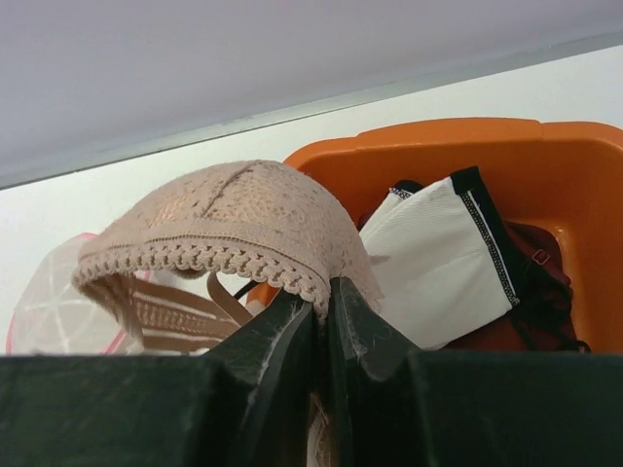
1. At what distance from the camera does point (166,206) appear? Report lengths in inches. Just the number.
5.0
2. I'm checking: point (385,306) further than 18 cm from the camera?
Yes.
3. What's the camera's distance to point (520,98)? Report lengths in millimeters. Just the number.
445
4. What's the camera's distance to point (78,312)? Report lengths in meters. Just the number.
0.422
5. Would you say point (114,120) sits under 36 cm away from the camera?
No.
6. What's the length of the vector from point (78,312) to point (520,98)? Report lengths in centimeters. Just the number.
50.7
